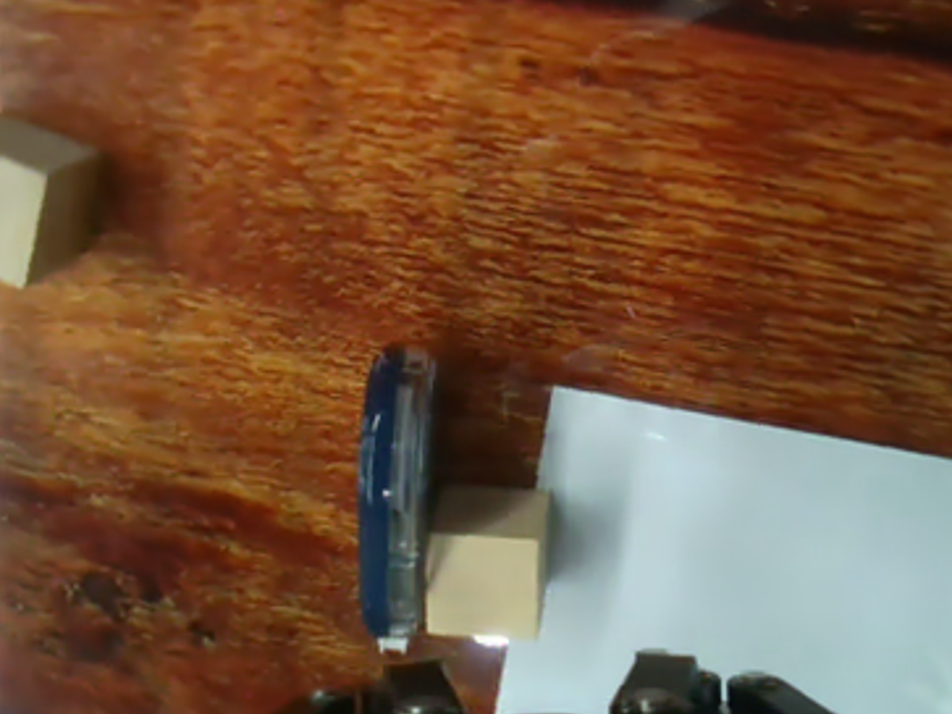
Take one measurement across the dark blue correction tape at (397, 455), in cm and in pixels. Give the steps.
Physical span ≈ 1.6 cm
Edges: (361, 497), (426, 499)
Span in pixels = √((426 − 361)² + (499 − 497)²) = 65 px
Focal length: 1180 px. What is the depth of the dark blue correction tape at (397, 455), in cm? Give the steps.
Depth = focal length × physical span / span in pixels = 1180 × 1.6 / 65 = 29.0 cm
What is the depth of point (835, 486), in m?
0.324
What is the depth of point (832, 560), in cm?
33.1
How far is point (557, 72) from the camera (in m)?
0.296
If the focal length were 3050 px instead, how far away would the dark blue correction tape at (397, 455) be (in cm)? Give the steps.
Depth = focal length × physical span / span in pixels = 3050 × 1.6 / 65 = 75.1 cm
